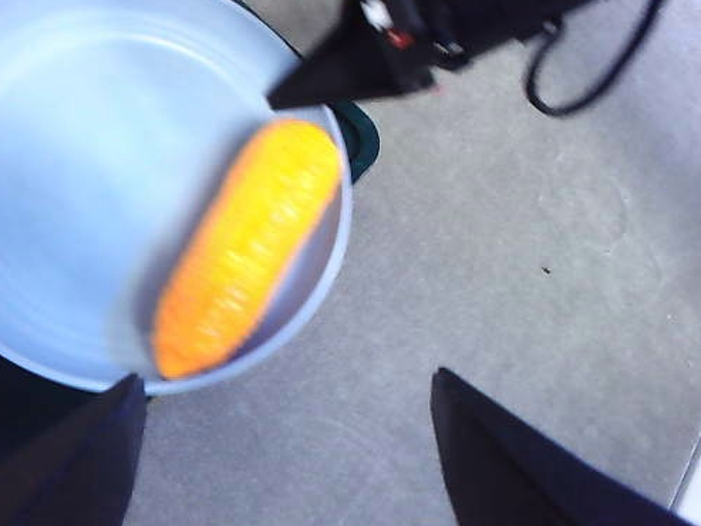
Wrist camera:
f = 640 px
grip width for the corn (cm) = 4.6
the corn length estimate (cm) = 12.9
viewer distance to the plate (cm) = 29.6
range to the corn (cm) = 27.3
